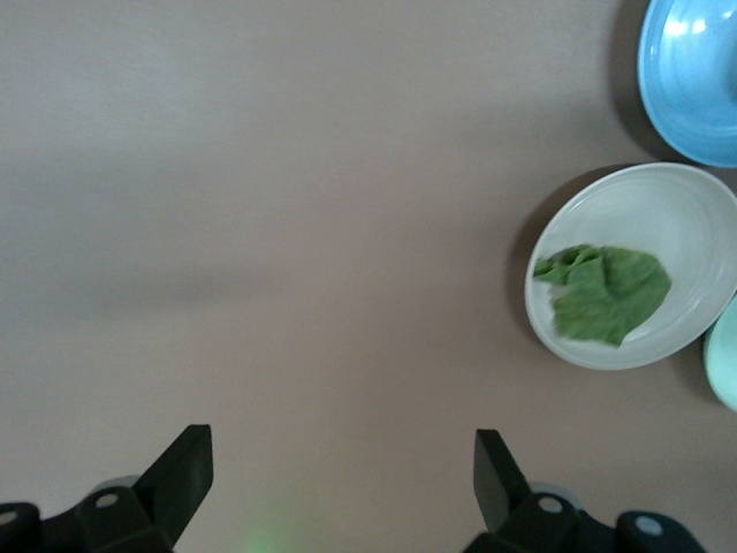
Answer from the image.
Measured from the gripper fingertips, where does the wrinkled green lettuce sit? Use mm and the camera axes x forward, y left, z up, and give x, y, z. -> (247, -238, 57)
